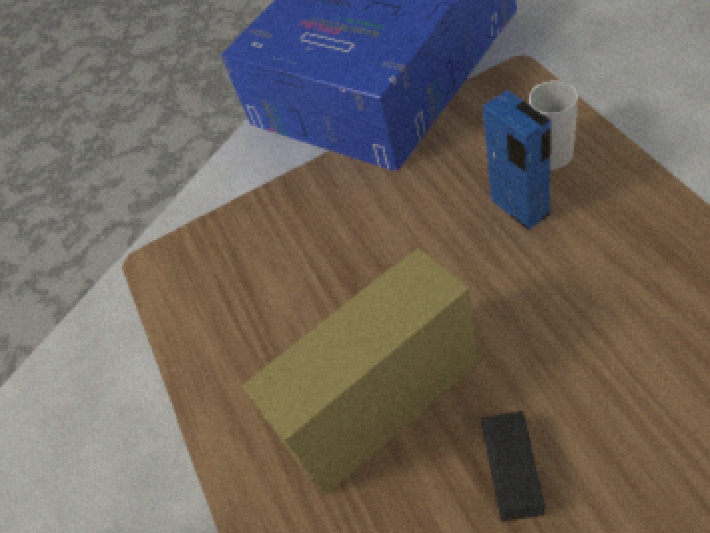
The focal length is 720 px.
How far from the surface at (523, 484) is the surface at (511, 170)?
187mm

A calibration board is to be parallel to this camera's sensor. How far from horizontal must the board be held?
38°

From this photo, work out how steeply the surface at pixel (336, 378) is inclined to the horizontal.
0°

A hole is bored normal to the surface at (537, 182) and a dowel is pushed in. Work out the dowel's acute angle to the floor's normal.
90°

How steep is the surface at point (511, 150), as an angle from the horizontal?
90°

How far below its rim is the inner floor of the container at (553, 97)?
43mm

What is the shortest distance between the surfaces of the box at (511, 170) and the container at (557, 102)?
23mm

